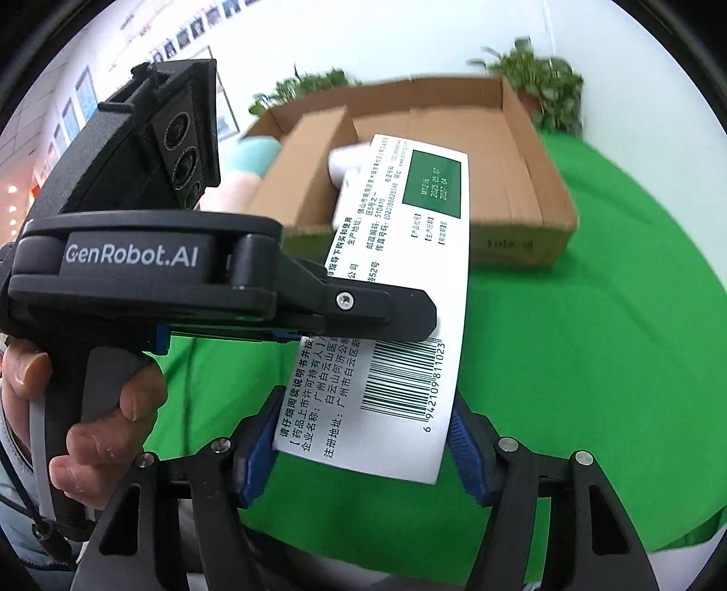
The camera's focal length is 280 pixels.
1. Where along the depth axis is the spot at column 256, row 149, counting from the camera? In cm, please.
about 37.2 cm
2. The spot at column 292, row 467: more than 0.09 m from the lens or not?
yes
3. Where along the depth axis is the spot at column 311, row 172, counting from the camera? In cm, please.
about 31.6 cm
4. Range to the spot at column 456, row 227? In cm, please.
about 13.1 cm
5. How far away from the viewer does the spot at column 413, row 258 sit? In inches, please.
about 4.9 in
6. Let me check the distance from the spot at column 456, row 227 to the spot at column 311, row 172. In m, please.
about 0.252 m
